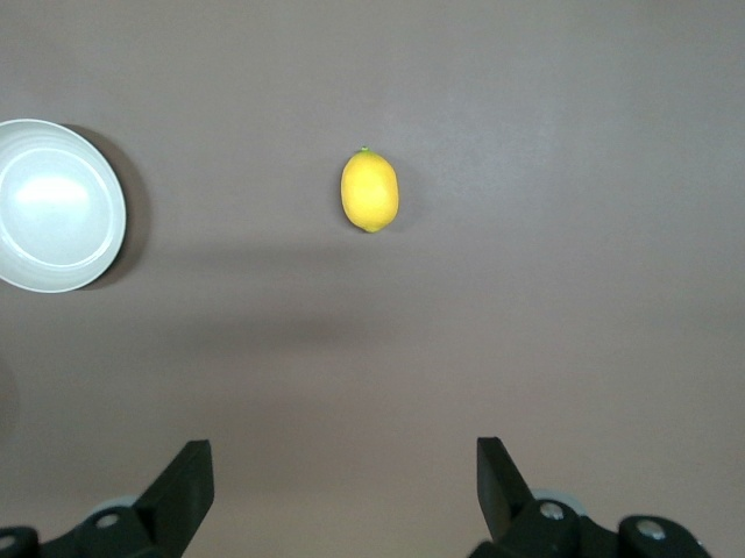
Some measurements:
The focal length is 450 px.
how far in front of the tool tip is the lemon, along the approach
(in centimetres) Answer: 33.2
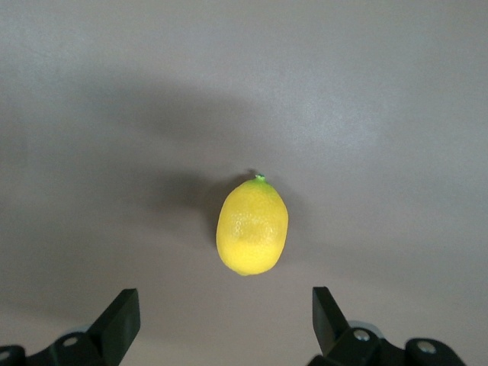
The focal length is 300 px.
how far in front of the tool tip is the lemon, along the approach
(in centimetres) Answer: 8.1
